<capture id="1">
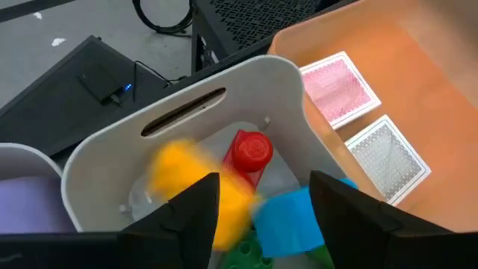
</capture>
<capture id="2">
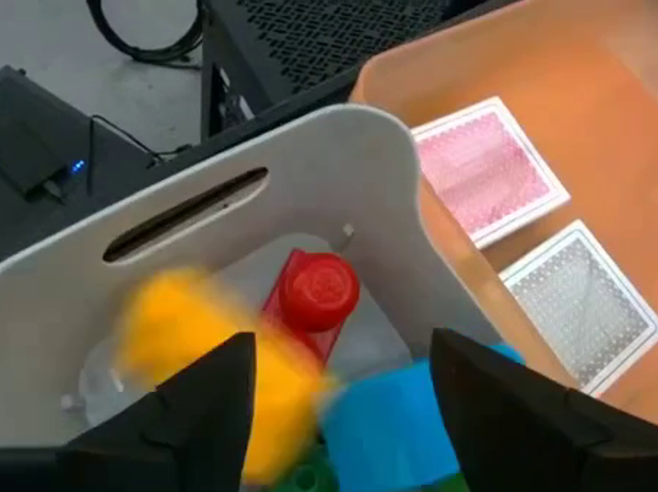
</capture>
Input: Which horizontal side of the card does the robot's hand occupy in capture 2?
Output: left
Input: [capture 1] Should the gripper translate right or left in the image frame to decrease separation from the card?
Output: right
